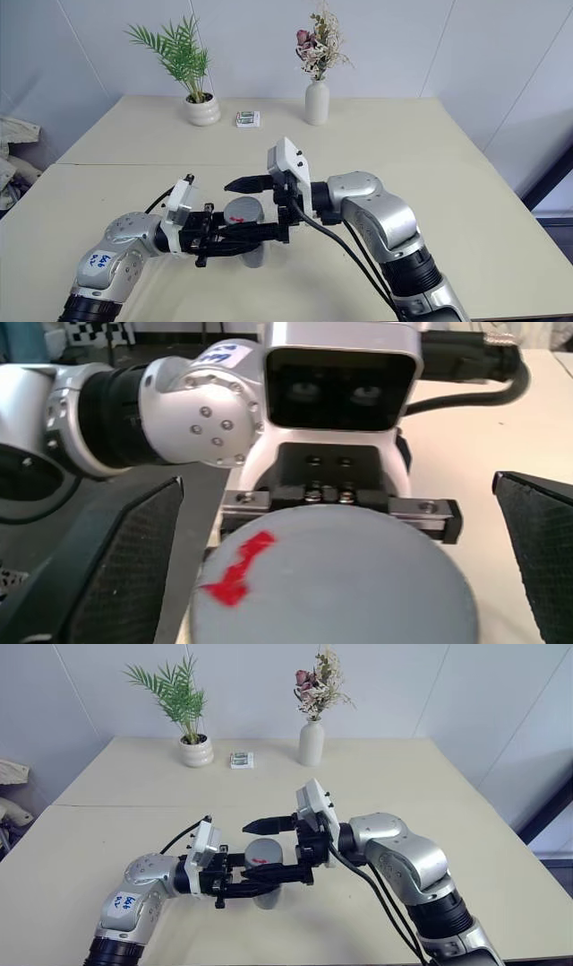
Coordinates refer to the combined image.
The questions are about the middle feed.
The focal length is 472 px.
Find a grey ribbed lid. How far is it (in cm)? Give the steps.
Pixel: (337, 614)
Opposite edges: (190, 621), (477, 621)
Size in pixels = 477 - 190 = 287 px
Physical size ≈ 4.6 cm
Distance = focal length · physical size / size in pixels = 472 · 4.6 / 287 = 7.6 cm
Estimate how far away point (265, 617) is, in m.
0.069
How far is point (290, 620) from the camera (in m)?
0.068
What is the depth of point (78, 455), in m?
0.258
